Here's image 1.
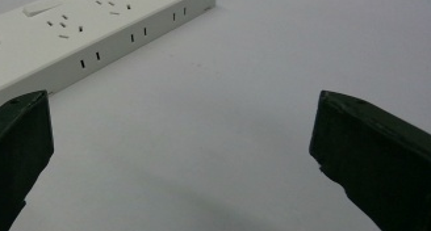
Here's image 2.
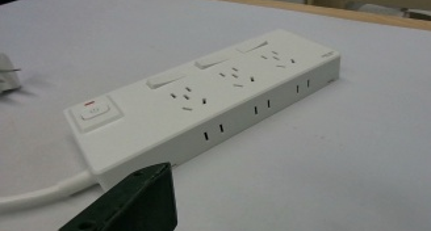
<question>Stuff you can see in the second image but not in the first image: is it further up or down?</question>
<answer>up</answer>
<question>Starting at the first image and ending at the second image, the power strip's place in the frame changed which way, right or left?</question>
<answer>right</answer>
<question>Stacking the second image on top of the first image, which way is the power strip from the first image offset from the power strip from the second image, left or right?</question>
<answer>left</answer>
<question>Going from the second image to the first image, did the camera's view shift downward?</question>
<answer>yes</answer>
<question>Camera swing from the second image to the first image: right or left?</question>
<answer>right</answer>
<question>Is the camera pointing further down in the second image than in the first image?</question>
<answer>no</answer>
